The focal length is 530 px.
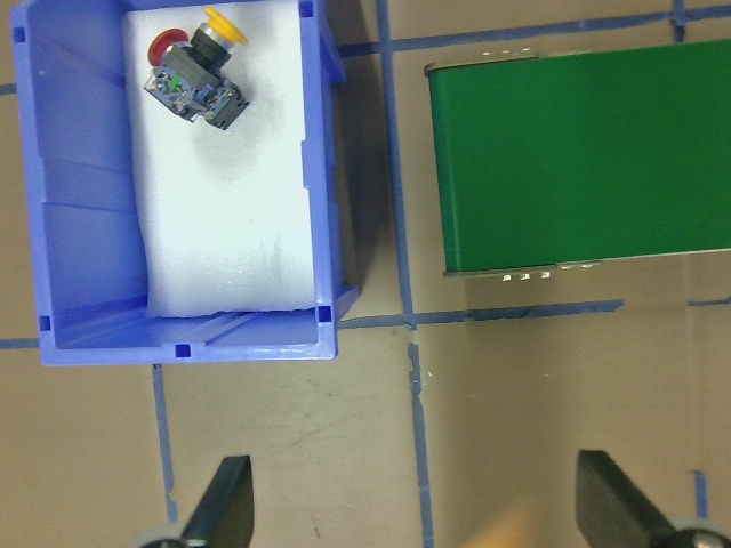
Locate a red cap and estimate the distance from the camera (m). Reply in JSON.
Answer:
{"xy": [167, 43], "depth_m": 0.410}

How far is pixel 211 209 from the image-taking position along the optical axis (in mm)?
451

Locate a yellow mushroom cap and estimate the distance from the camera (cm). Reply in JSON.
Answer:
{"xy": [226, 24], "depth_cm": 37.7}

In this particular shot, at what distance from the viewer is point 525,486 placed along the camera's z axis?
47.6cm

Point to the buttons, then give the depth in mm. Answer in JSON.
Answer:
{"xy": [195, 86], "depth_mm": 382}

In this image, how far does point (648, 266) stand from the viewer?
0.453m

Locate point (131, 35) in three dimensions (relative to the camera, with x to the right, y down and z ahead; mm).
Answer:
(-200, -203, 446)

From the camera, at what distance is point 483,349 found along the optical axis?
0.470 m

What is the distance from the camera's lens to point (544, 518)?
0.476 metres

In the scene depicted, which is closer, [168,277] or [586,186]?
[586,186]

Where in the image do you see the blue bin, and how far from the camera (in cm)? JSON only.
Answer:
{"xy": [70, 204], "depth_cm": 37.4}

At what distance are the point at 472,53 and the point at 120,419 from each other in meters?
0.465

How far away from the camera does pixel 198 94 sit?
39.0 cm

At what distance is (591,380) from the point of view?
46.4cm

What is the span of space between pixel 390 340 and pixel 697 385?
0.268m

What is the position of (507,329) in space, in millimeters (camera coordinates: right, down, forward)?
(123, 47, 467)

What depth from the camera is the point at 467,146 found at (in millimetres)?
389

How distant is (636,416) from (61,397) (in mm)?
532

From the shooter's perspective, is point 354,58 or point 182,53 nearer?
point 182,53

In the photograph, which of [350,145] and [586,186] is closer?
[586,186]

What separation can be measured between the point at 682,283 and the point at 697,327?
0.040m
